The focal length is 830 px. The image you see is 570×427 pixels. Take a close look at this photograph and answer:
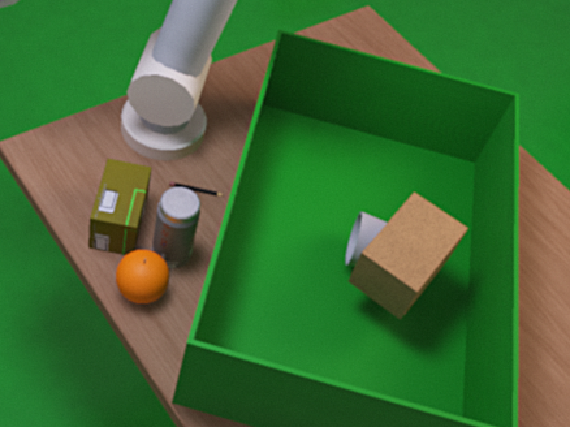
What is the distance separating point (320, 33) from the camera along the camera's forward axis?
64.67 inches

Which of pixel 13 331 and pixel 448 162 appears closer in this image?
pixel 448 162

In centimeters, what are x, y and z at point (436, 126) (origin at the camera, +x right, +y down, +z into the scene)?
(25.7, -14.8, 145.7)

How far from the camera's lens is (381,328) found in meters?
1.254

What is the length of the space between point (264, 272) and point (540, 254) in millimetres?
469

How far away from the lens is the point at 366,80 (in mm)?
1403

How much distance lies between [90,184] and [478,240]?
2.036ft

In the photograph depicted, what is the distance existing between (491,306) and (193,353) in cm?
45.0

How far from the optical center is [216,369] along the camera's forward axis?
1016mm

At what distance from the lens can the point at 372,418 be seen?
1.035 meters

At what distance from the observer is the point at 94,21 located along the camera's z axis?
101.36 inches

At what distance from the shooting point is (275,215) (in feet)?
4.396

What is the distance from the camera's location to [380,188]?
1423 mm

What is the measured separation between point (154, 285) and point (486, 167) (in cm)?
61.1

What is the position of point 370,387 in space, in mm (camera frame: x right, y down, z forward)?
(118, 244, 1191)
